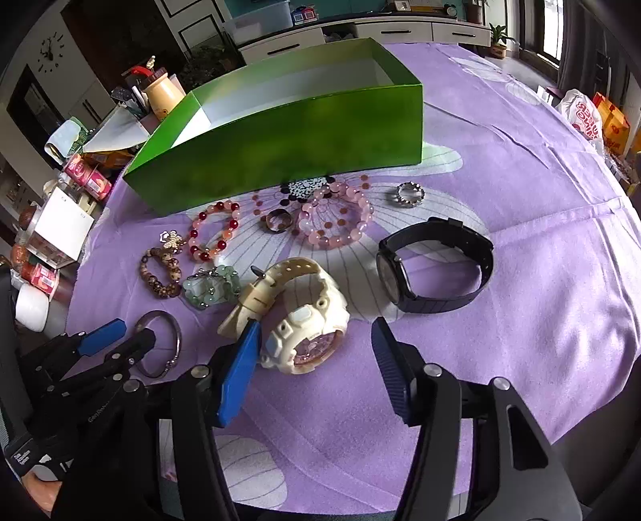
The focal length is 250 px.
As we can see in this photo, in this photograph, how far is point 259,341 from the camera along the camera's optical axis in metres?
0.12

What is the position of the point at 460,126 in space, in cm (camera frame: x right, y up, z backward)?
(14.9, 13.9, -19.8)

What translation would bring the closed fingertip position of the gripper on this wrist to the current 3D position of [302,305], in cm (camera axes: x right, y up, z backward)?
(-1.0, 0.9, -2.4)

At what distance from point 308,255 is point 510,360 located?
149 millimetres

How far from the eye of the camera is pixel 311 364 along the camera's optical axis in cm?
11.9

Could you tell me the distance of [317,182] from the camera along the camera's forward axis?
0.650 feet

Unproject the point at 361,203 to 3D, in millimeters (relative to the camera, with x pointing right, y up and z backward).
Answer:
(32, 42, -175)

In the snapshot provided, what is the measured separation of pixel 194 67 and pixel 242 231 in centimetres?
201.8

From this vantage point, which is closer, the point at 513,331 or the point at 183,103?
the point at 513,331

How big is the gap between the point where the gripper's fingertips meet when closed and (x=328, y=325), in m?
0.02

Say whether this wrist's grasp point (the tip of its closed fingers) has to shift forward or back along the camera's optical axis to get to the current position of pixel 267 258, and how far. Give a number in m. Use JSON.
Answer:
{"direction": "forward", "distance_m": 0.048}

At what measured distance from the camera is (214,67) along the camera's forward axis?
4.418ft

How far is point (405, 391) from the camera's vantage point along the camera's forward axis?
0.07 meters

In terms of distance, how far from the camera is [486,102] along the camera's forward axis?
0.701ft

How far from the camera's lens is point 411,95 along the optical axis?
12.8 centimetres

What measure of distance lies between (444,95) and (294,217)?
0.851 feet

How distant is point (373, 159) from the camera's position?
0.18 metres

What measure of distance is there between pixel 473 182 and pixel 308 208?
0.14m

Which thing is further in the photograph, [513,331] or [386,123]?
[386,123]

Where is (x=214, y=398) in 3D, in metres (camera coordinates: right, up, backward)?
(-0.033, -0.045, -0.066)

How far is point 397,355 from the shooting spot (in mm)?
83

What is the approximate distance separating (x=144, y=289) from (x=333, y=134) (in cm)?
22.0

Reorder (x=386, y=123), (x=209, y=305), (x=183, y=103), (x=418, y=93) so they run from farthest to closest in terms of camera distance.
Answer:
1. (x=183, y=103)
2. (x=209, y=305)
3. (x=386, y=123)
4. (x=418, y=93)

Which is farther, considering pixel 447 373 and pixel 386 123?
pixel 386 123

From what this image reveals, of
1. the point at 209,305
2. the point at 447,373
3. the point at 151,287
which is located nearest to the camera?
the point at 447,373

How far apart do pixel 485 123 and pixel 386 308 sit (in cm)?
23.7

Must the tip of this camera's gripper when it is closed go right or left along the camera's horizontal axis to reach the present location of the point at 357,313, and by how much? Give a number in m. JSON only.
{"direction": "right", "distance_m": 0.023}
